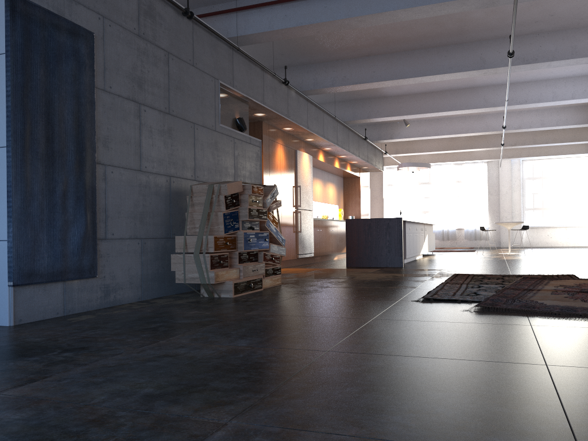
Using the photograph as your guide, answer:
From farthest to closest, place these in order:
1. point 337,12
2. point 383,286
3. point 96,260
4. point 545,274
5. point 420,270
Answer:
point 420,270, point 545,274, point 337,12, point 383,286, point 96,260

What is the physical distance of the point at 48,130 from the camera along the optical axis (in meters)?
4.11

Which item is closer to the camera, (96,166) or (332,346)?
(332,346)

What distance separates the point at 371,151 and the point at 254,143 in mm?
7886

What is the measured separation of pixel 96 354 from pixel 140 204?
2647mm

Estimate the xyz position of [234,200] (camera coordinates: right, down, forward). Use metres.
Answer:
(-0.91, -0.35, 5.69)

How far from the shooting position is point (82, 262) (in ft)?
14.5

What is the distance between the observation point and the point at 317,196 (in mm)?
13593

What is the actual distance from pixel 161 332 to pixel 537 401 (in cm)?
242

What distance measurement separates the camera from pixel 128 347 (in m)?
2.99

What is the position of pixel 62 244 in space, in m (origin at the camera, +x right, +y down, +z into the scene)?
(-2.09, 0.11, 4.21)

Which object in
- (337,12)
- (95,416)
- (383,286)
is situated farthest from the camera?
(337,12)

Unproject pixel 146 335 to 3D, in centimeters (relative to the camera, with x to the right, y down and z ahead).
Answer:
(-112, 68, 335)

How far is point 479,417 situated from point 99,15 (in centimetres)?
473

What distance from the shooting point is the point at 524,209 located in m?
22.1

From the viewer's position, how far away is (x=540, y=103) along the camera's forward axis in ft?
36.8

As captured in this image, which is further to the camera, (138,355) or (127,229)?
(127,229)

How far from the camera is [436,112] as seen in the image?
11.9 m

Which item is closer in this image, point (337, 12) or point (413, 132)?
point (337, 12)

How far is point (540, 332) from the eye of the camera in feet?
10.5

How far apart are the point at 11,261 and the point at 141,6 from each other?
3.01 metres

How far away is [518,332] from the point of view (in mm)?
3243

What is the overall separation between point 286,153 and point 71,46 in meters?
6.03
